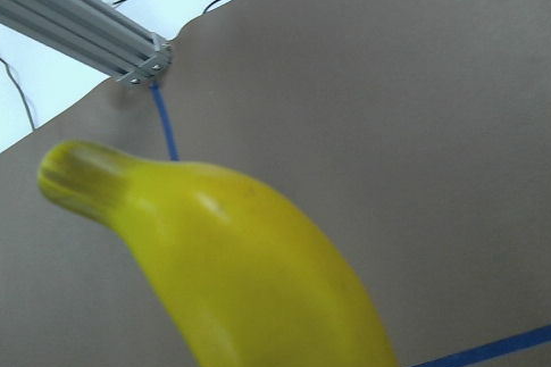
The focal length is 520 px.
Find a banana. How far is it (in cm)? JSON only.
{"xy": [276, 318], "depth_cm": 9.9}
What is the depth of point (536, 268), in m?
0.374
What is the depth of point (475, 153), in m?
0.411
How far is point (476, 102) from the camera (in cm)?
41.9
